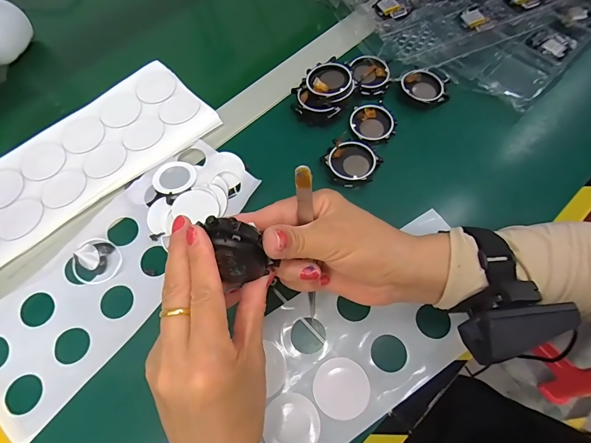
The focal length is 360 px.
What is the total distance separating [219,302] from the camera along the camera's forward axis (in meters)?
0.191

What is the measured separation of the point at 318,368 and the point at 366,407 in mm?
45

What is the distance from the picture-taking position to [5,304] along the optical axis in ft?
1.036

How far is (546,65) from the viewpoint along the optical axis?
400mm

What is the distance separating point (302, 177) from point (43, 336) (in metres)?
0.260

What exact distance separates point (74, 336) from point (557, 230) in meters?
0.389

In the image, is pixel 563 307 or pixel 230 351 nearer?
pixel 230 351

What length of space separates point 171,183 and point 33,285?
148 mm

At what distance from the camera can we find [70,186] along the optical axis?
0.357 metres

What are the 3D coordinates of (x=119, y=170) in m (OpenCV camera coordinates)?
(-0.175, -0.050, 0.362)

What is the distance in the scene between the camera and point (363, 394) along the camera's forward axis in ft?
0.912

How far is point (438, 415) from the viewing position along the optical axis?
0.422 meters

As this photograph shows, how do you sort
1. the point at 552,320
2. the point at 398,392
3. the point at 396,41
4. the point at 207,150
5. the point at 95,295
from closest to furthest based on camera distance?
1. the point at 552,320
2. the point at 398,392
3. the point at 95,295
4. the point at 207,150
5. the point at 396,41

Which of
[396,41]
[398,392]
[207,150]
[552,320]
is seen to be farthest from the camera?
[396,41]

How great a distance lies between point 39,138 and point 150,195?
0.147 meters

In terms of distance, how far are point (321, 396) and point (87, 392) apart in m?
0.185

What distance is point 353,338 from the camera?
0.297m

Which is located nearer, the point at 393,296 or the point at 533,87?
the point at 393,296

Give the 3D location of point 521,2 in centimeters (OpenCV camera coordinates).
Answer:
(25.6, -24.8, 40.8)

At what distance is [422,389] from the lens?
0.923 feet

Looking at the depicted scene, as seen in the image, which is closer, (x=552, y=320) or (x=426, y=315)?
(x=552, y=320)

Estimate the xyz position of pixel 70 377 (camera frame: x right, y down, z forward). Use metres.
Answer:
(-0.179, 0.124, 0.291)

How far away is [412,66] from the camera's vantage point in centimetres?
39.6
